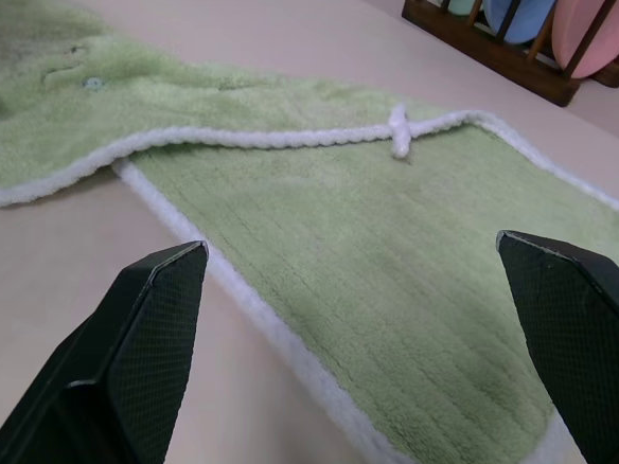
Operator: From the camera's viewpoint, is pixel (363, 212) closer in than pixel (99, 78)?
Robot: Yes
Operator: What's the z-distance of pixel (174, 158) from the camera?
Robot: About 0.219 m
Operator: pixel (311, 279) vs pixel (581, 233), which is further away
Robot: Pixel (581, 233)
